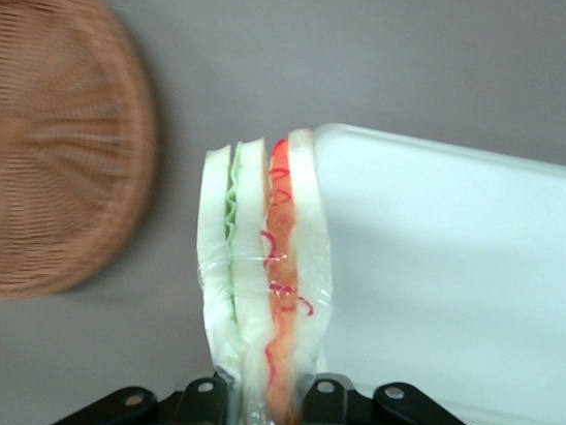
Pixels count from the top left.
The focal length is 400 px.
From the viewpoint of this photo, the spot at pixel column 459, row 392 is 38.8 centimeters away.
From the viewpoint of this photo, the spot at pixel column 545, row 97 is 34.1 centimeters away.
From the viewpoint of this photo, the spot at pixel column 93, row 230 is 36.7 centimeters away.
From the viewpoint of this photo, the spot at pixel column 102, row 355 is 42.3 centimeters away.
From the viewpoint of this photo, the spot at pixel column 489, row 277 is 36.8 centimeters away.
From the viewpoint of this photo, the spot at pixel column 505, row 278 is 36.7 centimeters away.
